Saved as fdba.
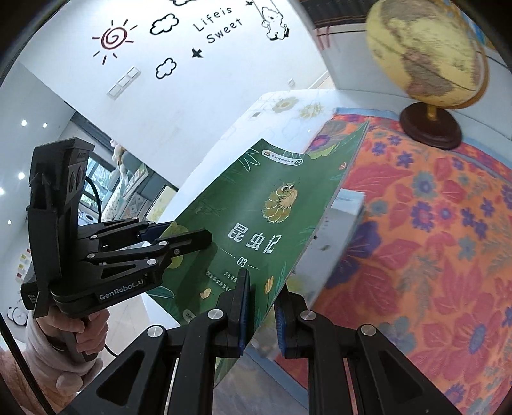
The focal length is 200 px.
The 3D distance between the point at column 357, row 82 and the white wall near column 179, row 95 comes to 116.9 centimeters.
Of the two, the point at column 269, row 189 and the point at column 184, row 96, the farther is the point at column 184, row 96.
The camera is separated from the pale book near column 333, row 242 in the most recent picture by 21.3 centimeters.
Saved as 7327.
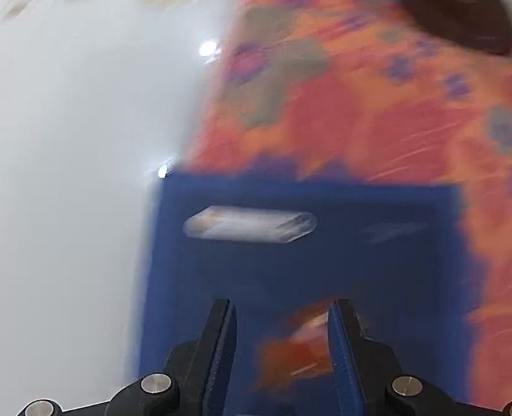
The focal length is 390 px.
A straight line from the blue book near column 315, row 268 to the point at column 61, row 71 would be 27.6 centimeters long.
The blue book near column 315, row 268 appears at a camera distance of 18.5 centimeters.
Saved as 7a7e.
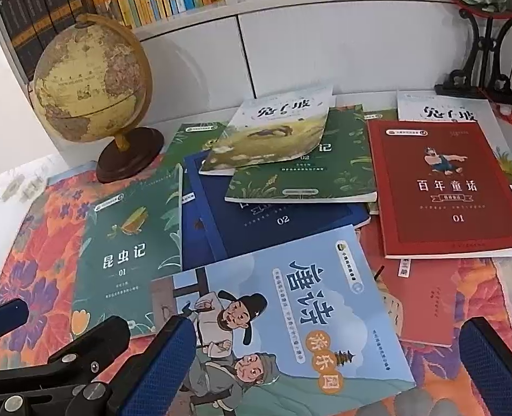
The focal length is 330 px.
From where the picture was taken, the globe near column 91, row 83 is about 36.1 centimeters away.
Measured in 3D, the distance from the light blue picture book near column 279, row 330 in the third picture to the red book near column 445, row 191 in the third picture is 21.9 centimeters.
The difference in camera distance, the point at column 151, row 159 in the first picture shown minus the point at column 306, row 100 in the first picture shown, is 70.5 centimeters.
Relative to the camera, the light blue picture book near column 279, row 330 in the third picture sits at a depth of 25.8 centimeters.
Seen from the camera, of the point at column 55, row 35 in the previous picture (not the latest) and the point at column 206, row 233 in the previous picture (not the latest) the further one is the point at column 55, row 35 in the previous picture (not the latest).
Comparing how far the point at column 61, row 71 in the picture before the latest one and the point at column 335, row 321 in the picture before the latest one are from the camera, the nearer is the point at column 335, row 321 in the picture before the latest one.
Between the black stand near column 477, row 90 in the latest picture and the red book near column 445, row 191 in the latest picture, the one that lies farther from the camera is the black stand.
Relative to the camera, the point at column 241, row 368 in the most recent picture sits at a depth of 24.7 centimeters.
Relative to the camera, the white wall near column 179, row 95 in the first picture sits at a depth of 104.8 centimeters.
